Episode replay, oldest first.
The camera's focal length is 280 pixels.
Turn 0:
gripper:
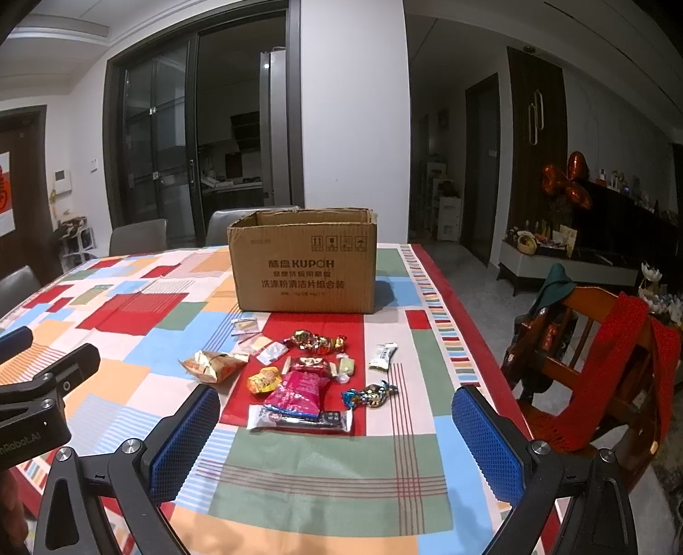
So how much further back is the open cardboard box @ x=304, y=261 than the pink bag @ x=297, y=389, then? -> 0.163 meters
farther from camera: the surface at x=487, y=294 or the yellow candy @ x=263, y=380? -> the surface at x=487, y=294
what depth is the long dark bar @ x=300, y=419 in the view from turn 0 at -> 0.249 meters
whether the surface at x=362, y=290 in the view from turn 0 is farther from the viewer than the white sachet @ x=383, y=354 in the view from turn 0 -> yes
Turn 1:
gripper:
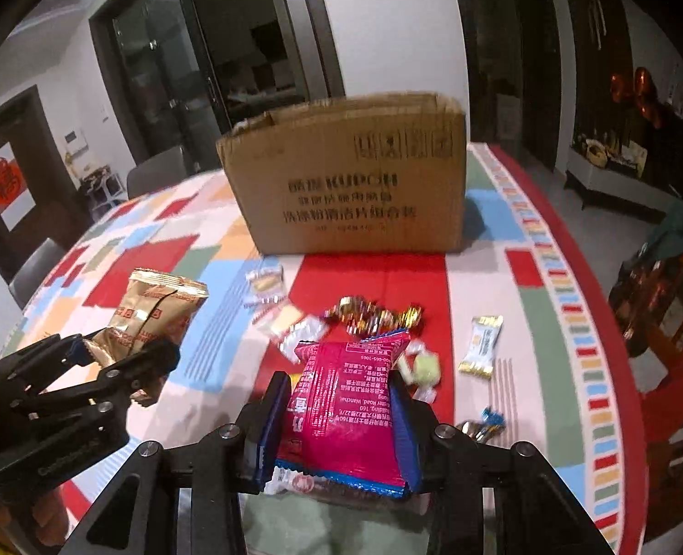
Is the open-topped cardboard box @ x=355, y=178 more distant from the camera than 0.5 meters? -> no
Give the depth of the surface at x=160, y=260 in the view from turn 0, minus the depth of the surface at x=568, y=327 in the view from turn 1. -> 0.606 meters
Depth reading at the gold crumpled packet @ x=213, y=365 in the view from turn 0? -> 0.293 meters
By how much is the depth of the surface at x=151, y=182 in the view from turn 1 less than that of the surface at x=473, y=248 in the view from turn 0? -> 2.315 meters
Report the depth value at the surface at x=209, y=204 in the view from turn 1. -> 0.533 meters
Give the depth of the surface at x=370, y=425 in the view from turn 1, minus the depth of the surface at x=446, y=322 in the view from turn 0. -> -0.346 meters
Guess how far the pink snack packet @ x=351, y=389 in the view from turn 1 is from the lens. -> 0.100 meters
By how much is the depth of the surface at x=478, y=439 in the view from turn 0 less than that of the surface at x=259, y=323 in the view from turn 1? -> 0.177 meters
